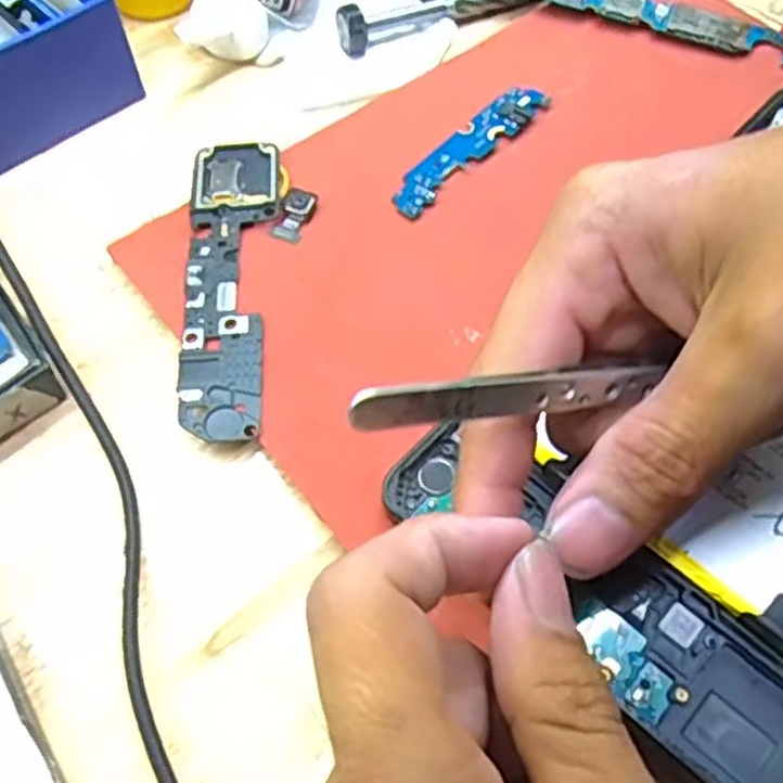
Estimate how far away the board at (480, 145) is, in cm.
28.3
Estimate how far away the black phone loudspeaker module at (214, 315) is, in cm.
25.4
